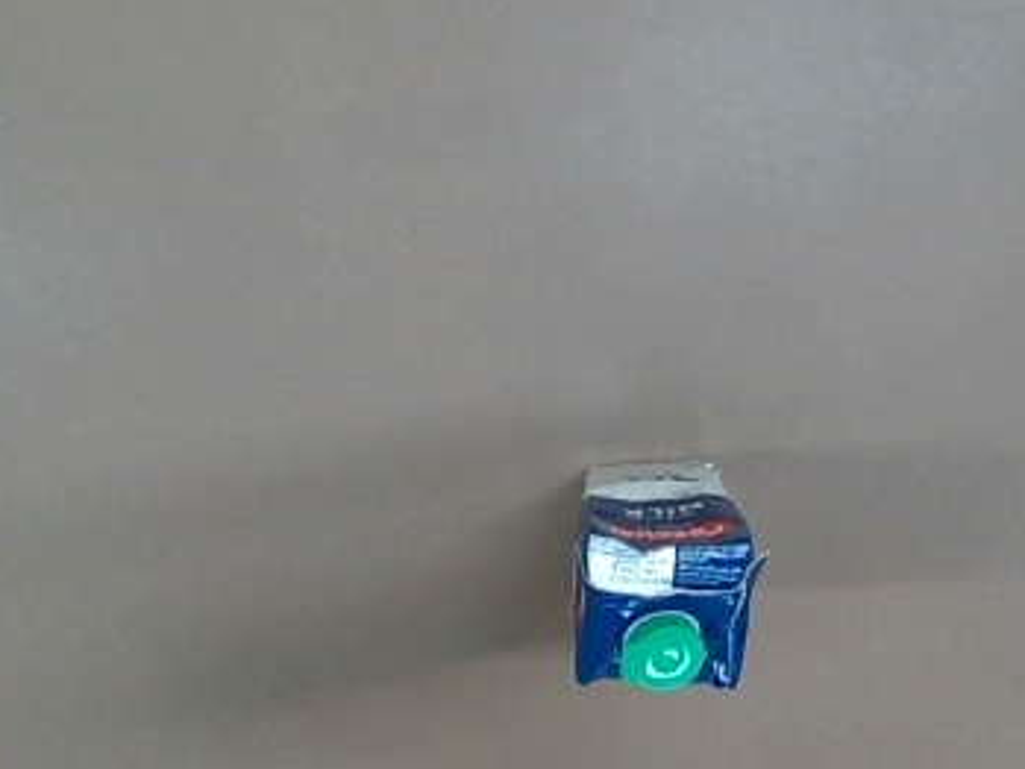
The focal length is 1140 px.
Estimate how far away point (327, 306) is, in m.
0.639
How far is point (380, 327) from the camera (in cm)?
64.0
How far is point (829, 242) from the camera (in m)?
0.627
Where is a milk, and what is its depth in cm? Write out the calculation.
Location: (665, 597)
Opposite edges: (577, 576), (759, 576)
Size in the image = 759 − 577 = 182 px
True size ≈ 7.3 cm
Distance = focal length × true size / size in the image = 1140 × 7.3 / 182 = 45.7 cm
